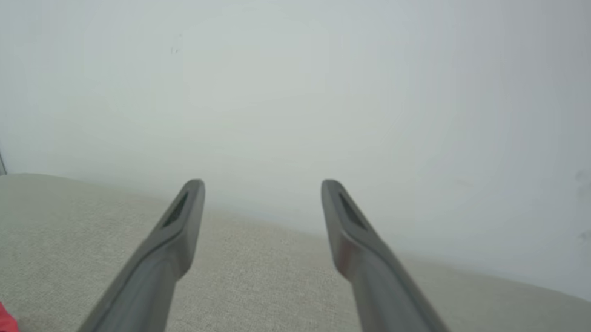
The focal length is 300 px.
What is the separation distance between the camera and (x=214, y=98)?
578 mm

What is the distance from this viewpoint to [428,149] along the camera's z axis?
1.699ft

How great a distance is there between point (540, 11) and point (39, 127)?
3.598ft

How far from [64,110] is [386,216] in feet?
2.649

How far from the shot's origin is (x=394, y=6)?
0.462 metres

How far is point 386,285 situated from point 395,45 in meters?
0.478

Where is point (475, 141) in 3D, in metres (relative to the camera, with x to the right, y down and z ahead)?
(0.279, -0.038, 0.497)

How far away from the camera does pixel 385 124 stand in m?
0.521

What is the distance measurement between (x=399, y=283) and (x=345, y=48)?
18.94 inches

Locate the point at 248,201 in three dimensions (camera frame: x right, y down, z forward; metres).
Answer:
(-0.103, 0.075, 0.636)

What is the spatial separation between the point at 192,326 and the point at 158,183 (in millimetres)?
490

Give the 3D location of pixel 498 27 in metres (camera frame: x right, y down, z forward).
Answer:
(0.282, -0.194, 0.443)

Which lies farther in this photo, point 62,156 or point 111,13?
point 62,156

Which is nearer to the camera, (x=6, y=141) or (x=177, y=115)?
(x=177, y=115)

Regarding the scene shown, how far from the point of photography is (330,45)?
0.499m

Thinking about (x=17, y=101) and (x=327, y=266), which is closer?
(x=327, y=266)

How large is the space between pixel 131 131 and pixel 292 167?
395mm

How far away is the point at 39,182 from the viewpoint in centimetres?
52.2

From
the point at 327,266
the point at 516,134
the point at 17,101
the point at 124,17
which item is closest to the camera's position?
the point at 327,266

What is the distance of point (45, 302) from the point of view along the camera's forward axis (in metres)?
0.268

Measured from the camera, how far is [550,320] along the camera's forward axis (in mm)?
351

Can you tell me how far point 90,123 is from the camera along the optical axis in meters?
0.683

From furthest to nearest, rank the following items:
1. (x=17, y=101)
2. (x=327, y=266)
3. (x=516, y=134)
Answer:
(x=17, y=101) > (x=516, y=134) > (x=327, y=266)
